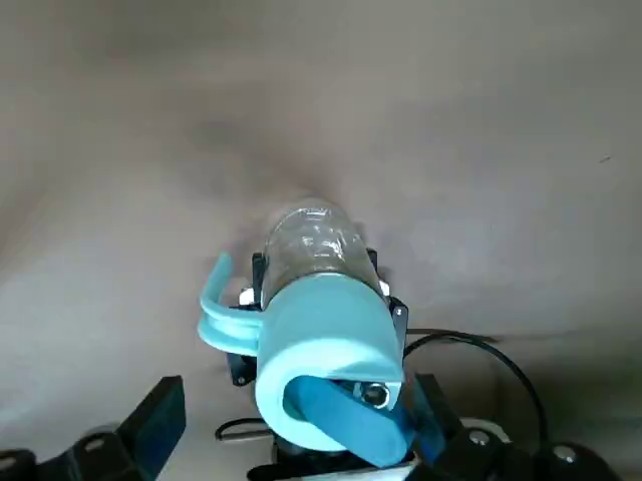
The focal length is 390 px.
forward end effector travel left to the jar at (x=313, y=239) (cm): 7.8
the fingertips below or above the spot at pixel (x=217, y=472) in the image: above
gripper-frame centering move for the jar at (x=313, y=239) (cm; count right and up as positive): (0.3, 4.7)
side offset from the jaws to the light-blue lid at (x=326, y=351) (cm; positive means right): 1.0
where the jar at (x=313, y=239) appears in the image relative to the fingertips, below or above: above
